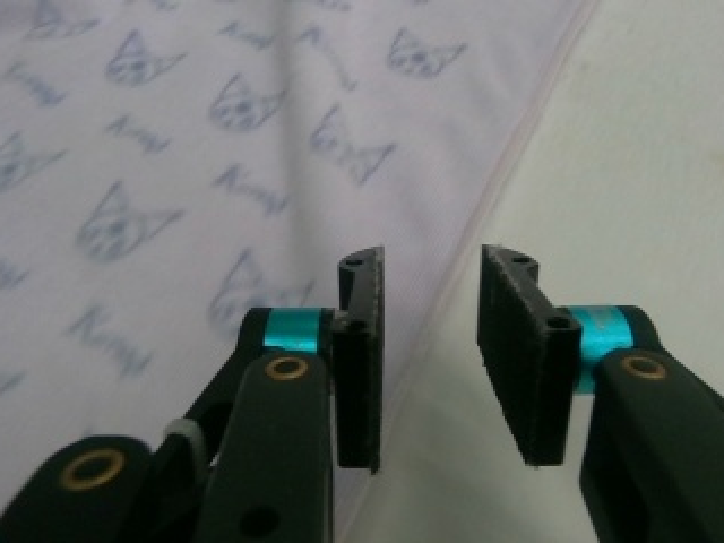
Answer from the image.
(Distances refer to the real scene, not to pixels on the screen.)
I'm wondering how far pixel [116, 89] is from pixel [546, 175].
It's about 0.162 m.

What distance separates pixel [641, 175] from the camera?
The depth is 0.150 m.

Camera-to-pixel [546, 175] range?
Its depth is about 0.153 m.

